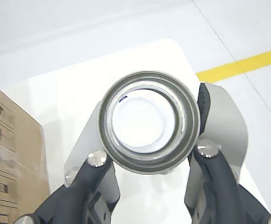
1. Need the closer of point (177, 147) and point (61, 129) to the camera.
point (177, 147)
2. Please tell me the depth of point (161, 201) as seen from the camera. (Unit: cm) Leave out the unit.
37.8
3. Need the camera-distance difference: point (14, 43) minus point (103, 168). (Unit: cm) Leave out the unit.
144.6
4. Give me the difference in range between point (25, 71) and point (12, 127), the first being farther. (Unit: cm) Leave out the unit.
105.3
